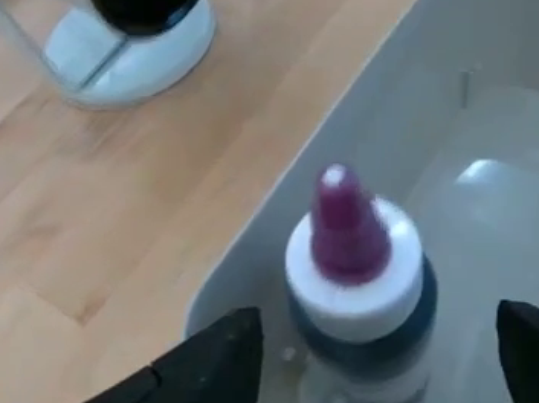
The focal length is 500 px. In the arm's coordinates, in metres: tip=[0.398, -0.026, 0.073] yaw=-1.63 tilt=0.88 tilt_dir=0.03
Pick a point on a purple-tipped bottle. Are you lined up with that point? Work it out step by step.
Purple-tipped bottle: pixel (355, 293)
Where the gripper would land if it went straight down: (376, 316)
Error right in the picture ≈ -0.004 m
Error up in the picture ≈ -0.002 m
Picture right, in the arm's axes = (cos(yaw), sin(yaw)) = (cos(-1.63), sin(-1.63)) = (-0.059, -0.998)
Picture up, in the arm's axes = (-sin(yaw), cos(yaw)) = (0.998, -0.059)
Move = error right × picture right + error up × picture up = -0.004 × (-0.059, -0.998) + (-0.002) × (0.998, -0.059) = (-0.002, 0.004) m
Target = tip + move = (0.398, -0.026) + (-0.002, 0.004) = (0.396, -0.022) m
Distance to move = √((-0.002)² + 0.004²) = 0.004 m
Lined up (within 0.02 m)? 0.004 < 0.02, so yes
